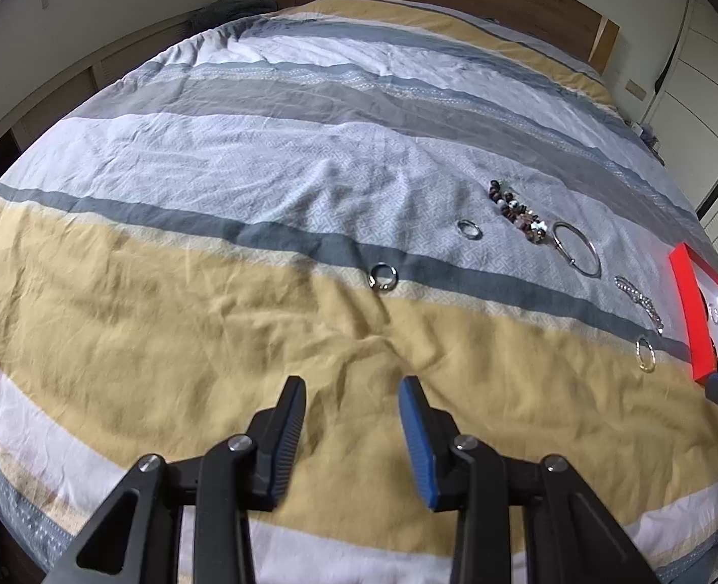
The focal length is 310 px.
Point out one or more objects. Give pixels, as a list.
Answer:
- silver ring (383,275)

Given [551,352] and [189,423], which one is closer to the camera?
[189,423]

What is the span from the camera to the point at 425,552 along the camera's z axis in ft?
0.385

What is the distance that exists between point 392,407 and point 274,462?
9.7 centimetres

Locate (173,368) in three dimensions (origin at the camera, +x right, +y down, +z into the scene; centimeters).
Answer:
(-11.2, 4.6, 15.9)

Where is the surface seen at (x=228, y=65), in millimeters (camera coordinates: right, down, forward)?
(-257, -459, 460)

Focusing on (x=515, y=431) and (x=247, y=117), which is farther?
(x=247, y=117)

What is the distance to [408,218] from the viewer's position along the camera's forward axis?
0.242 m

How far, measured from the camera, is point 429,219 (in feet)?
0.809

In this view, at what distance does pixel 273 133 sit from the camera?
0.299m

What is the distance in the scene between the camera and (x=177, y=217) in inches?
8.67

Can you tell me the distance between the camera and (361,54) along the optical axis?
1.740 feet

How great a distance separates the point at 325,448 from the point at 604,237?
0.365 m

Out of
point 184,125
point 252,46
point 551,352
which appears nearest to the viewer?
point 551,352

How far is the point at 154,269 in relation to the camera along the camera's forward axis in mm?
190

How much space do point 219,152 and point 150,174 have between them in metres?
0.078

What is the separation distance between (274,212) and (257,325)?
0.323 ft

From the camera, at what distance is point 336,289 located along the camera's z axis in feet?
0.655
